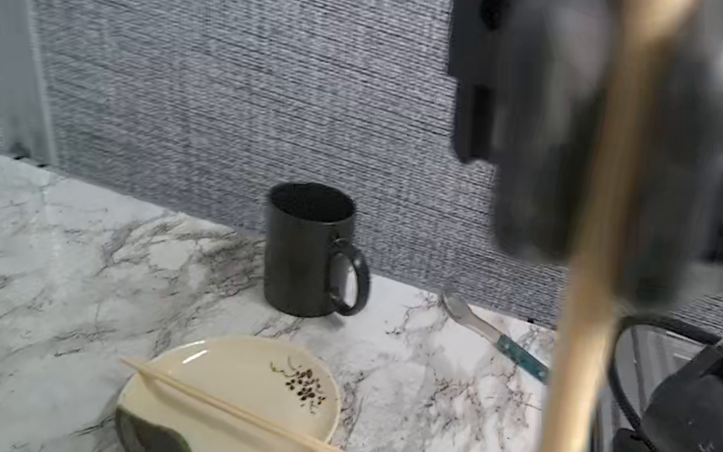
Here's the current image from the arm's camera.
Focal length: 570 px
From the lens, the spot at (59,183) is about 69.1 centimeters away.
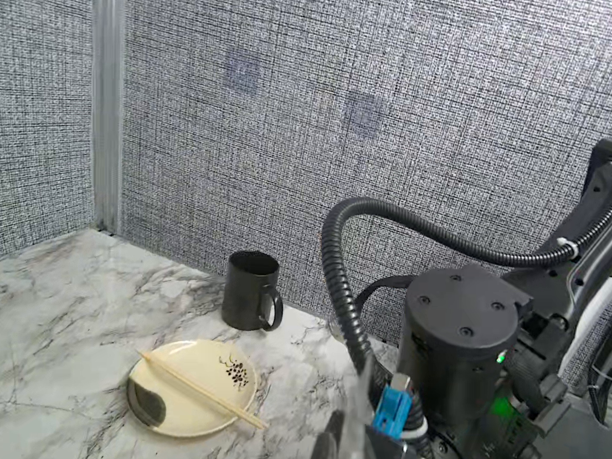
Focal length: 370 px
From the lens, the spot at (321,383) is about 51.7 centimeters away.
